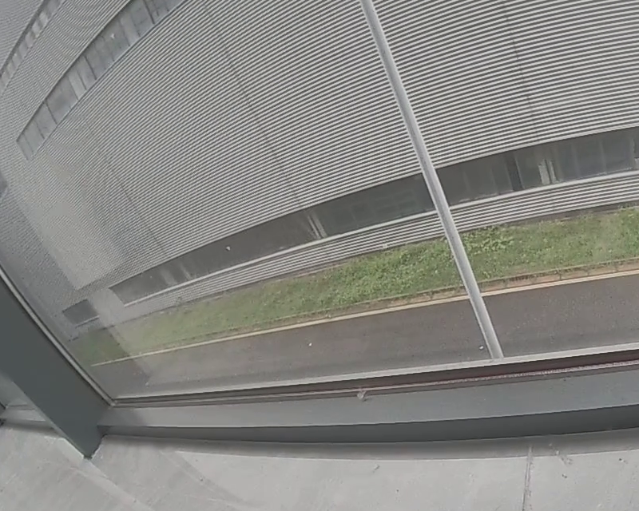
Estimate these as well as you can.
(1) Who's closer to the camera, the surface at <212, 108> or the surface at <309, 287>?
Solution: the surface at <212, 108>
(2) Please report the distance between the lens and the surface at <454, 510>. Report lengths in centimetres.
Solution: about 41 centimeters
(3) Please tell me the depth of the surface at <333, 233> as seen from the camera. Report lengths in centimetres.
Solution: about 50 centimeters
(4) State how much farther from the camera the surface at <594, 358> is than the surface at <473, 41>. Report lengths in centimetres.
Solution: about 9 centimeters
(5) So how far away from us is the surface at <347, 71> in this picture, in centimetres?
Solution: about 39 centimeters
